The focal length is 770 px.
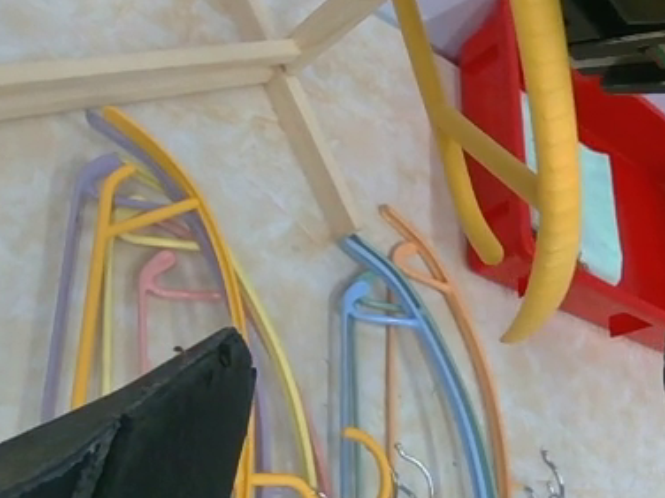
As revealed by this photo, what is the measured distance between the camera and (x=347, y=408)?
525 millimetres

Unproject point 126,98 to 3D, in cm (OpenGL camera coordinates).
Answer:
(-12.5, 9.3, -49.7)

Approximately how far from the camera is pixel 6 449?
95mm

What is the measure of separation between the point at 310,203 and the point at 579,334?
326mm

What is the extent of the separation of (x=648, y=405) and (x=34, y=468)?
30.79 inches

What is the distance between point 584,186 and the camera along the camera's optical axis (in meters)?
0.789

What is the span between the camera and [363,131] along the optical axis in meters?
0.639

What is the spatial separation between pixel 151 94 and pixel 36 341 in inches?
6.89

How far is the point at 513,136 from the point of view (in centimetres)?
64.8

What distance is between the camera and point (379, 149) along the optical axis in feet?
2.110

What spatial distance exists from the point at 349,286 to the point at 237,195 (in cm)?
10.0

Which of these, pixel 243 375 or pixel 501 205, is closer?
pixel 243 375

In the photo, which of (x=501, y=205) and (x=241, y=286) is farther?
(x=501, y=205)

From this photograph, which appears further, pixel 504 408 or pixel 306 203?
pixel 504 408

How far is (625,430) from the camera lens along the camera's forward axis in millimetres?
724

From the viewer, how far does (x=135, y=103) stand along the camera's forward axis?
0.511 m

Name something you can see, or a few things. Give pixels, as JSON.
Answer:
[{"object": "held yellow hanger", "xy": [549, 124]}]

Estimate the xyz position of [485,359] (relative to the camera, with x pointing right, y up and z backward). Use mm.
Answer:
(127, -91, -622)
